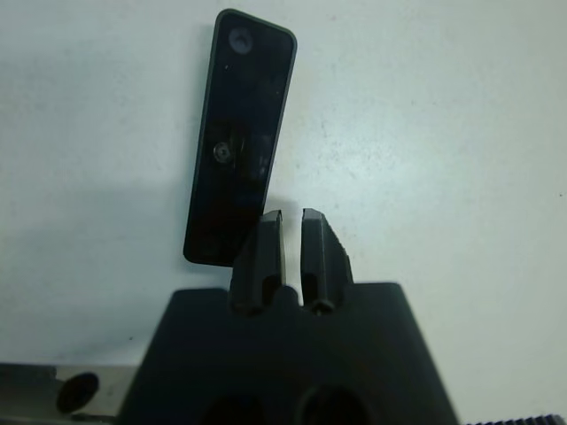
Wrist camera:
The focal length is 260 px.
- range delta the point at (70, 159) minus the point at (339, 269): 0.9 inches
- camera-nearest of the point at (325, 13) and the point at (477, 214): the point at (325, 13)
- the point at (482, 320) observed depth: 6.9 inches
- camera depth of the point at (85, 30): 3.6 inches
